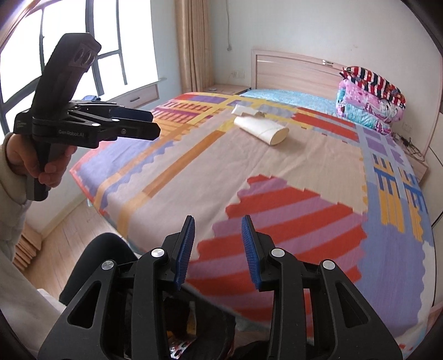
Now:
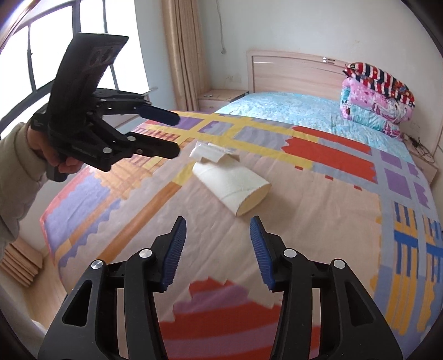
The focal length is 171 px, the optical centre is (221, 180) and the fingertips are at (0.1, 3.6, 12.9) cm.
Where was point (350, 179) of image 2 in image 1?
[339, 137]
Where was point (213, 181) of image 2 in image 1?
[251, 126]
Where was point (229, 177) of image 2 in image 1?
[263, 122]
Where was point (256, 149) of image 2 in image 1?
[273, 116]
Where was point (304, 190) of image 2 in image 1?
[309, 138]
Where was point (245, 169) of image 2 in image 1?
[271, 120]
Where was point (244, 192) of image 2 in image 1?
[274, 129]
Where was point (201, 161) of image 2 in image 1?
[242, 115]
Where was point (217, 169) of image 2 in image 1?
[254, 119]
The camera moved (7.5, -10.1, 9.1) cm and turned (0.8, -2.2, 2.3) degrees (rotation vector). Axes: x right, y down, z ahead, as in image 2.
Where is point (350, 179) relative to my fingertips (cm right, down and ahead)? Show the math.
Match in image 1: (339, 137)
Lens distortion: too large to triangulate
Depth by eye ≈ 20.5 cm
Right of the camera ≈ 19.8 cm
Down from the camera ≈ -0.2 cm
Offset = (right, down, depth) − fingertips = (19.8, -0.2, 20.5) − (0.1, 3.6, 12.9) = (19.7, -3.8, 7.6) cm
Between the fingers? no
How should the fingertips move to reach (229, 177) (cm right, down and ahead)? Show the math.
Match in image 1: (263, 122)
Lens distortion: too large to triangulate
Depth by eye ≈ 20.1 cm
Right of the camera = (x − centre x) × depth ÷ focal length = (229 − 221) × 20.1 ÷ 171 = 0.9 cm
Down from the camera = (y − centre y) × depth ÷ focal length = (177 − 180) × 20.1 ÷ 171 = -0.4 cm
Offset = (right, down, depth) − fingertips = (0.9, -0.4, 20.1) − (0.1, 3.6, 12.9) = (0.8, -4.0, 7.2) cm
Between the fingers? no
